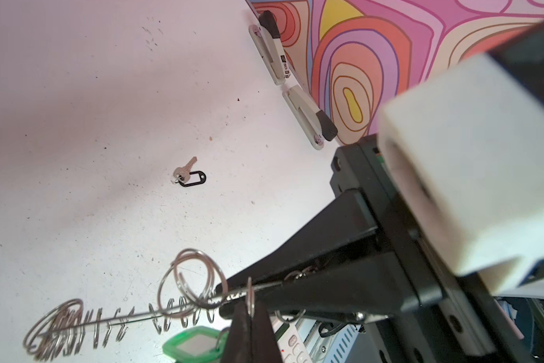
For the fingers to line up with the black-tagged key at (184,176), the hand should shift ten centimetres to the left.
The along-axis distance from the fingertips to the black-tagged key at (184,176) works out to thirty-three centimetres.
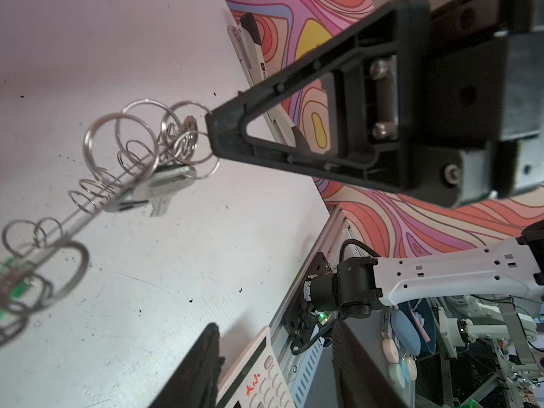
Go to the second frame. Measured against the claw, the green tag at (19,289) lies left.
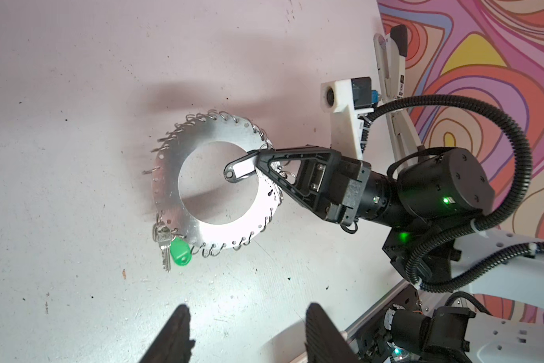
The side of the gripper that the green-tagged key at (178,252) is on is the left.
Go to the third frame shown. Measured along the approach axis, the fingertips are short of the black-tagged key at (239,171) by nineteen centimetres.
